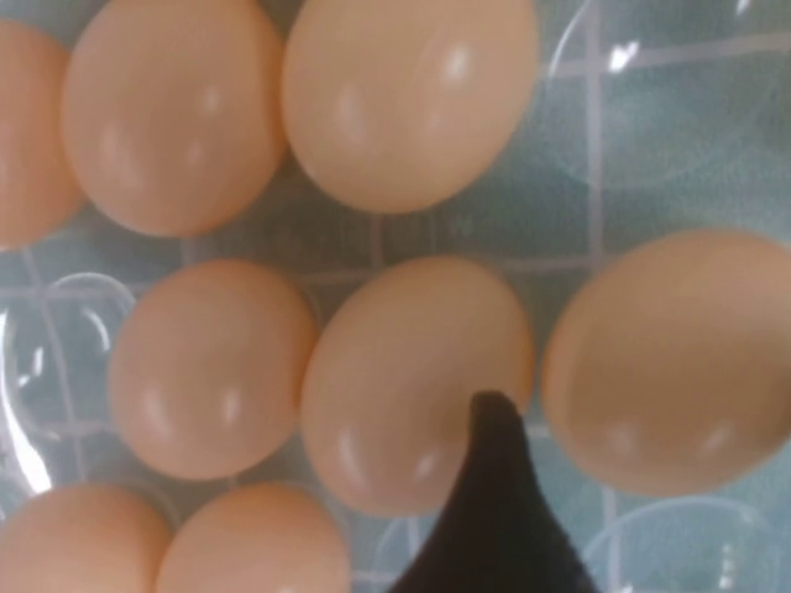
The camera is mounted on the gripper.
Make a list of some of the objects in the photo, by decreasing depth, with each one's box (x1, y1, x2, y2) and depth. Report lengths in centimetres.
brown egg: [0, 484, 171, 593]; 17.5 cm
brown egg: [156, 484, 351, 593]; 16.2 cm
brown egg: [0, 20, 84, 250]; 16.0 cm
brown egg: [109, 261, 318, 479]; 14.9 cm
clear plastic egg tray: [0, 0, 791, 593]; 14.8 cm
brown egg: [63, 0, 286, 236]; 14.1 cm
brown egg: [302, 257, 534, 516]; 13.6 cm
brown egg: [283, 0, 539, 212]; 12.7 cm
brown egg: [543, 230, 791, 495]; 12.2 cm

